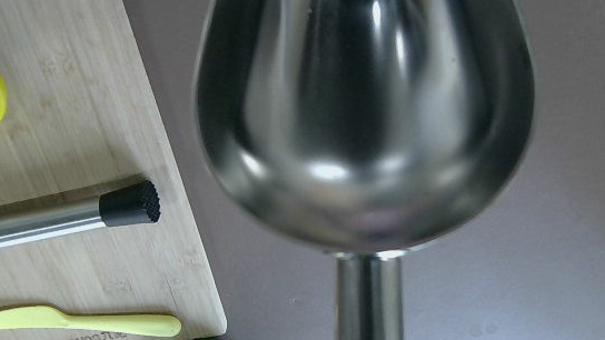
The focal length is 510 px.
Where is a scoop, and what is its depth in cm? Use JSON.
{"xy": [360, 71], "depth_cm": 12.2}
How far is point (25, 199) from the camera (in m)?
0.388
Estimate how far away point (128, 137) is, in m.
0.375
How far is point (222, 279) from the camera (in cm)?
45.3
